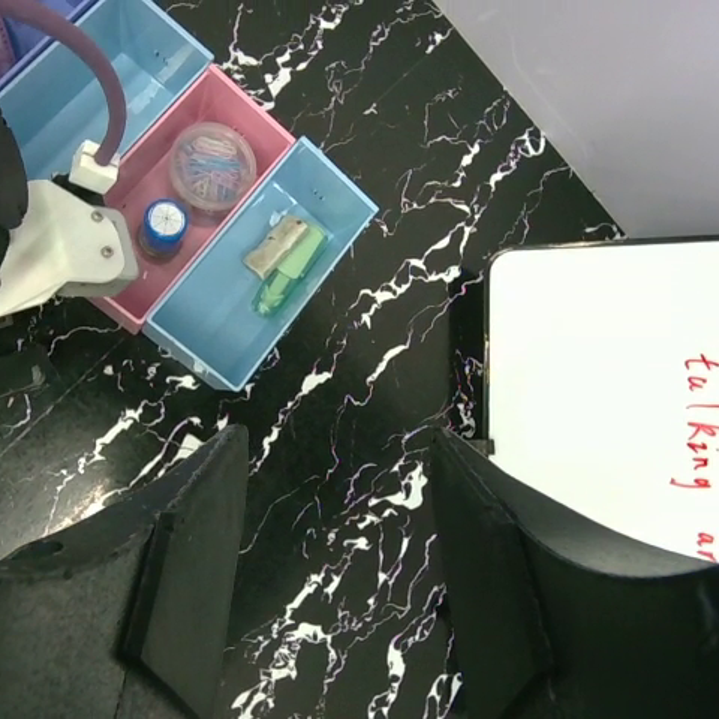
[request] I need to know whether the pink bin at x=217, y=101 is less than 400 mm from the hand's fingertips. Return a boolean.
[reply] True
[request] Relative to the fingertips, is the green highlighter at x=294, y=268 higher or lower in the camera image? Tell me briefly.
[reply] The green highlighter at x=294, y=268 is higher in the camera image.
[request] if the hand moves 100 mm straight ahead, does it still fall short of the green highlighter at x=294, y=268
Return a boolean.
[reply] True
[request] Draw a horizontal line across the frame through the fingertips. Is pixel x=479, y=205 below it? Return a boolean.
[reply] False.
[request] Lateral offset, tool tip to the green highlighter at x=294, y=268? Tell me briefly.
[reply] Roughly 34 mm left.
